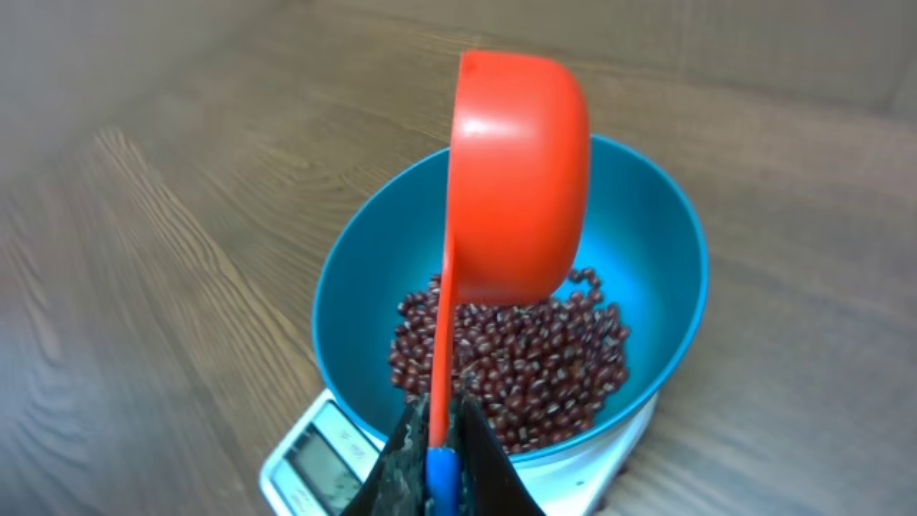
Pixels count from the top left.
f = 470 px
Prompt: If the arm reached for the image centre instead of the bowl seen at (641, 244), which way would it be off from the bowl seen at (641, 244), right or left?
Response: left

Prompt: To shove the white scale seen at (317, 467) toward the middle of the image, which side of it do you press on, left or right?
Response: left

